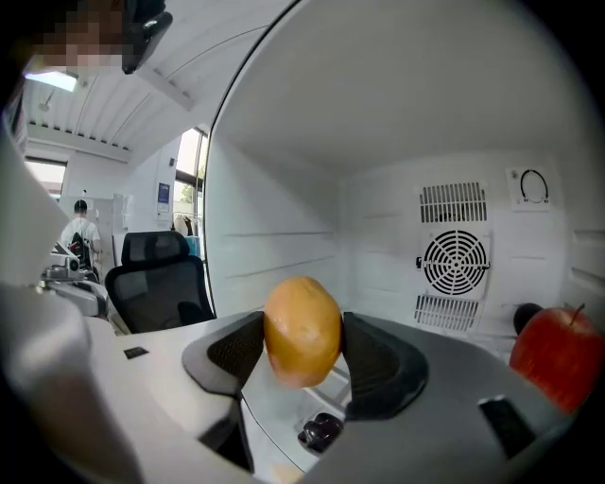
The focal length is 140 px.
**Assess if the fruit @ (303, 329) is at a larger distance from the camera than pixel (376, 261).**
no

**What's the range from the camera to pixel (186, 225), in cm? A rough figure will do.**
270 centimetres

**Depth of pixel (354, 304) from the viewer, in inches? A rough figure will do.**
9 inches

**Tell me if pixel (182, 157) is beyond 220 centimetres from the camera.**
yes

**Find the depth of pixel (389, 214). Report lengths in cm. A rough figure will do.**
18 centimetres

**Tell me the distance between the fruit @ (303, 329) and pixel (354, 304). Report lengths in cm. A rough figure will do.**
18 centimetres

